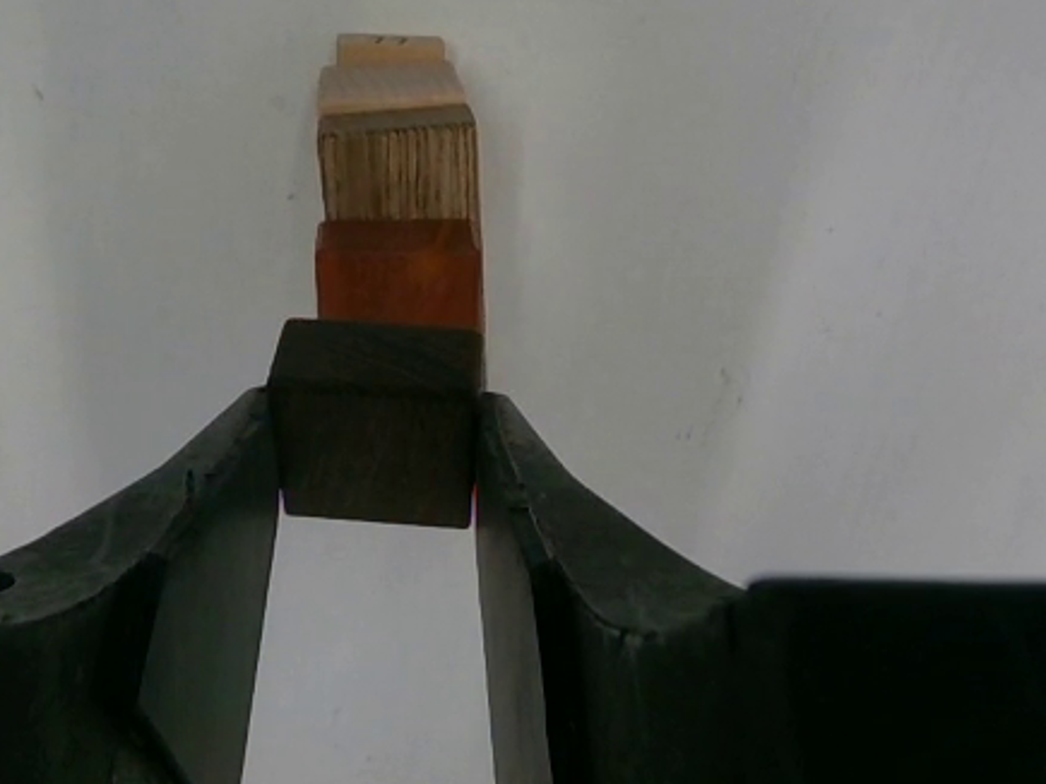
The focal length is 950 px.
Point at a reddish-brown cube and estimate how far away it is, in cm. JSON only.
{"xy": [409, 272], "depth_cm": 17.0}
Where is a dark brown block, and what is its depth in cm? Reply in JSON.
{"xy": [373, 402], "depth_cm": 13.3}
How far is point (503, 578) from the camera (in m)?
0.10
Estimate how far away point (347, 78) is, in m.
0.20
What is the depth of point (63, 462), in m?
0.27
